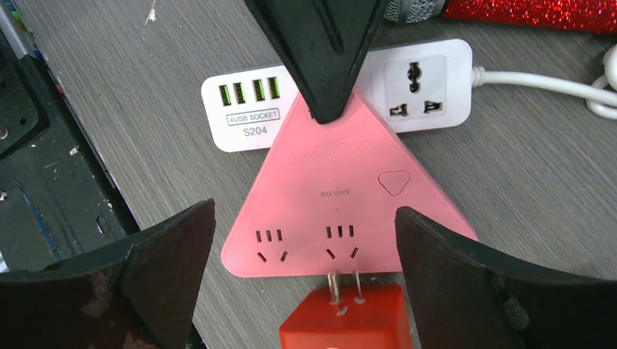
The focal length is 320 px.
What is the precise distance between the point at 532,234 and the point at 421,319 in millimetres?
133

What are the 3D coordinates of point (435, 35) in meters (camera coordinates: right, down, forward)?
(0.088, -0.097, 0.220)

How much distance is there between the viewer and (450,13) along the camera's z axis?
0.644ft

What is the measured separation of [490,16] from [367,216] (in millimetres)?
145

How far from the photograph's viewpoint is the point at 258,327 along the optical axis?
22.4cm

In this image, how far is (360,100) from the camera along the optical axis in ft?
0.540

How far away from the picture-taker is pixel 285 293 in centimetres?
22.3

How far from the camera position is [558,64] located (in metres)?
0.205

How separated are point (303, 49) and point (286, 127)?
49 mm

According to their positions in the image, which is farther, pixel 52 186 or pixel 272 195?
pixel 52 186

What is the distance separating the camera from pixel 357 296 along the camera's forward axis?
192 mm

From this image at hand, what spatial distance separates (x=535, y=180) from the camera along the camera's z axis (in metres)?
0.201

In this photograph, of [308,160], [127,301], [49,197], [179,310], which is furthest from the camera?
[49,197]

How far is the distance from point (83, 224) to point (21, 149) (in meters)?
0.089

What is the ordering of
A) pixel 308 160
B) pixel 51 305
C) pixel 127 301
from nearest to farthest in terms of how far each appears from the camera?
pixel 51 305 < pixel 127 301 < pixel 308 160

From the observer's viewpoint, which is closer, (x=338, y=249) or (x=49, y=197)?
(x=338, y=249)

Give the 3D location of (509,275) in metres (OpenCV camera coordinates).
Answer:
(0.043, 0.022, 0.068)

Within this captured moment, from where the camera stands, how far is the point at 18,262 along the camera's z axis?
25.8cm

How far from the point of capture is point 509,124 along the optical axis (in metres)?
0.207

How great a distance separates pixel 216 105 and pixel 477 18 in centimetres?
17.3

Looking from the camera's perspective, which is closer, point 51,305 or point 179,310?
point 51,305

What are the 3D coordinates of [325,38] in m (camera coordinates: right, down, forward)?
(0.007, -0.056, 0.131)

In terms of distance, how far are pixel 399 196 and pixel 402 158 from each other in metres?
0.021
